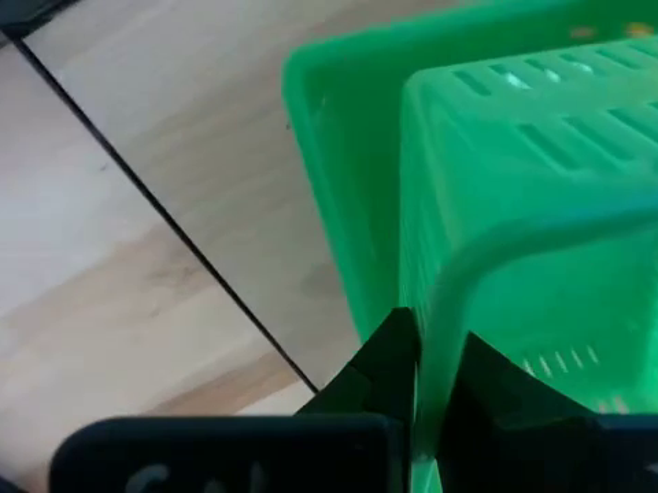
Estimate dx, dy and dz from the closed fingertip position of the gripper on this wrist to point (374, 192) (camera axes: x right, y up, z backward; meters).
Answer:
(-0.002, 0.043, -0.076)

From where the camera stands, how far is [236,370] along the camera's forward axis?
0.925ft

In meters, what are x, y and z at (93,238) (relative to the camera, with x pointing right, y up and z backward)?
(-0.118, 0.004, -0.236)

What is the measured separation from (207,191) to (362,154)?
0.213 feet

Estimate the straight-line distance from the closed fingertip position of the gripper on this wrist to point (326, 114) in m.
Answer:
0.098

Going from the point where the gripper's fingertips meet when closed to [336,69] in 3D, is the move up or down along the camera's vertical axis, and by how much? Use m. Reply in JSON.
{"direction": "up", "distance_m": 0.086}

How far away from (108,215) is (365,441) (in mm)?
228

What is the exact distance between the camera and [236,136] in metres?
0.179

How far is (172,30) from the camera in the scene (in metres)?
0.160

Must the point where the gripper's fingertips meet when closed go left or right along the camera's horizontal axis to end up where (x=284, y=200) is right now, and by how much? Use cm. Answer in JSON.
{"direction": "left", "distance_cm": 3.9}

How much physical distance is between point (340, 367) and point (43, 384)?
178 millimetres

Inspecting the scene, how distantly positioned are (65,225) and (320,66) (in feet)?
0.503

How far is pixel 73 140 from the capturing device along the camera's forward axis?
8.39 inches

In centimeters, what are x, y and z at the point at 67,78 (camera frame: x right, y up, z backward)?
(-9.0, 5.9, -16.4)

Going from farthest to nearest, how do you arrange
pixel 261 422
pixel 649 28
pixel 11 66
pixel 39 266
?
1. pixel 39 266
2. pixel 11 66
3. pixel 649 28
4. pixel 261 422

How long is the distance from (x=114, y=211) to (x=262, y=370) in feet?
0.416

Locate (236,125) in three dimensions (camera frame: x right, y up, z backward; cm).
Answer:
(-3.5, 4.7, -17.7)

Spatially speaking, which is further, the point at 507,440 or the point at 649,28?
the point at 649,28

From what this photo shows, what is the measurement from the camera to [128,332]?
10.34 inches

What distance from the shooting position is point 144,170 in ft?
0.594

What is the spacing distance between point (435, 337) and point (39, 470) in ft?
1.108

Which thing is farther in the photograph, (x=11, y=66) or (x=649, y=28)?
(x=11, y=66)

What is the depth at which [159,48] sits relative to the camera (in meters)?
0.162

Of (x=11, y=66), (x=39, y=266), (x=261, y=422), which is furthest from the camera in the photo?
(x=39, y=266)

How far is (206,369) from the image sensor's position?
280 mm

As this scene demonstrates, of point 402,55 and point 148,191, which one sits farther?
point 148,191

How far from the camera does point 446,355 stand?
2.99 inches
